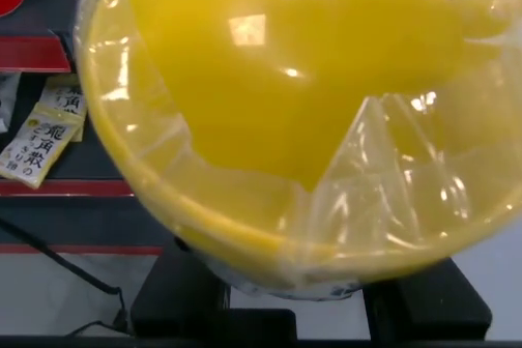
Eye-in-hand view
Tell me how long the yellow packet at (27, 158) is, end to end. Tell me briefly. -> Somewhere around 18.3 cm.
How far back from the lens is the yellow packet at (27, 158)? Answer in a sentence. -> It's roughly 75.6 cm from the lens.
